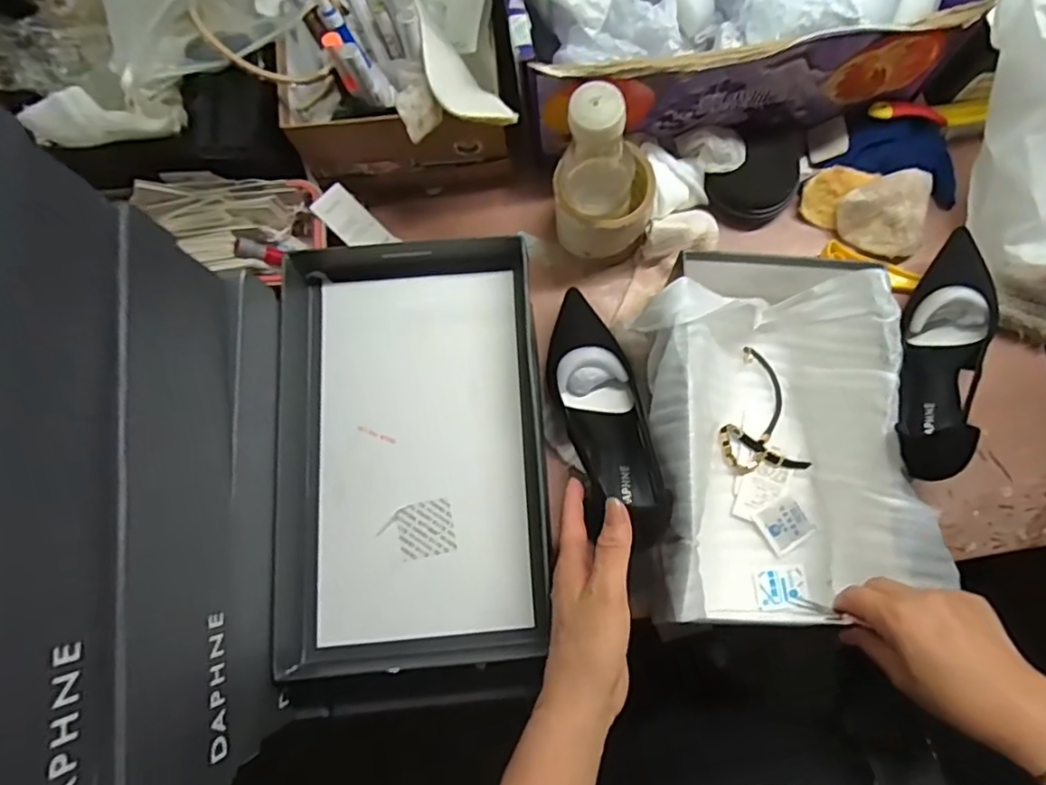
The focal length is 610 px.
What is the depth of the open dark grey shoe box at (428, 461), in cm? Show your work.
Edge pixels: (412, 242), (410, 670)
True size ≈ 32.6 cm
Apparent size = √((412 − 410)² + (670 − 242)²) = 428 px
Distance = focal length × true size ÷ apparent size = 610 × 32.6 ÷ 428 = 46.5 cm
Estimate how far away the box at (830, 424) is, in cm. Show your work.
Edge pixels: (797, 259), (797, 625)
True size ≈ 31.0 cm
Apparent size = 625 − 259 = 366 px
Distance = focal length × true size ÷ apparent size = 610 × 31.0 ÷ 366 = 51.7 cm
